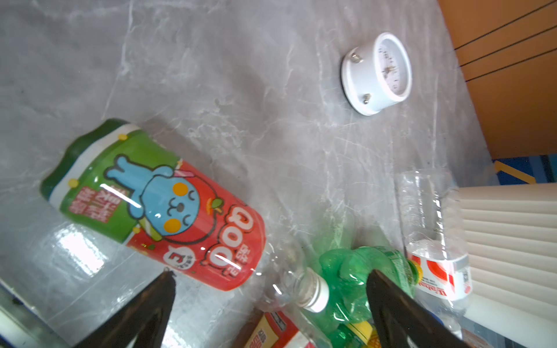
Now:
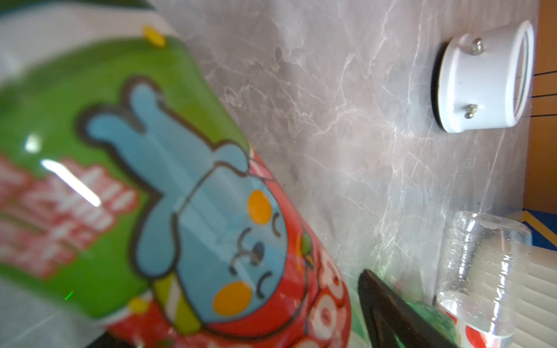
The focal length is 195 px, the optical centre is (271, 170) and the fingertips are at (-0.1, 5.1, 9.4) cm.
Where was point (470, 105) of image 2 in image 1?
[365, 95]
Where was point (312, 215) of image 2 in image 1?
[265, 193]
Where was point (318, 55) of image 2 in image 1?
[243, 95]
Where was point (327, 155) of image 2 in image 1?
[266, 152]
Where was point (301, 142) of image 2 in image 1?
[245, 148]
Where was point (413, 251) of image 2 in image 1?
[366, 210]
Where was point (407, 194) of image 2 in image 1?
[345, 167]
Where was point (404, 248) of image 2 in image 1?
[356, 208]
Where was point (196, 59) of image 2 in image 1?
[168, 120]
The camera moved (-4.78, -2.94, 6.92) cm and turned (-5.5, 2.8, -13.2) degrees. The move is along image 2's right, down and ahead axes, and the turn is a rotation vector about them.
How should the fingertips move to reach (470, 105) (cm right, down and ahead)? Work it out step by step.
Same point in image 1: (365, 95)
Lens distortion: small
Without the rotation = (365, 95) rotated by (5.5, -2.8, 13.2) degrees = (374, 98)
Shift in x = 374 - 470 = -96 px
Pixels from centre = 374 - 271 = 103 px
Depth = (focal length · move right - pixels from centre · move ahead) / shift = (195 · (-4.78) - 103 · 6.92) / (-96) = (-932.1 - 712.76) / (-96) = -1644.86 / (-96) = 17.1 cm
Right of the camera ≈ 17.5 cm
Down from the camera ≈ -5.3 cm
From the fingertips = (right, down, depth) - fingertips = (17.5, -5.3, 17.1) - (-0.1, 5.1, 9.4) = (17.6, -10.4, 7.7) cm
If I closed now, would that point be between the fingertips? no
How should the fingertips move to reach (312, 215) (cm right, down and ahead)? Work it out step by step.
Same point in image 1: (265, 193)
Lens distortion: small
Without the rotation = (265, 193) rotated by (5.5, -2.8, 13.2) degrees = (253, 171)
Shift in x = 253 - 312 = -59 px
Pixels from centre = 253 - 271 = -18 px
Depth = (focal length · move right - pixels from centre · move ahead) / shift = (195 · (-4.78) - (-18) · 6.92) / (-59) = (-932.1 - (-124.56)) / (-59) = -807.54 / (-59) = 13.7 cm
Right of the camera ≈ 2.9 cm
Down from the camera ≈ 2.9 cm
From the fingertips = (right, down, depth) - fingertips = (2.9, 2.9, 13.7) - (-0.1, 5.1, 9.4) = (3.0, -2.2, 4.3) cm
If I closed now, would that point be between the fingertips? no
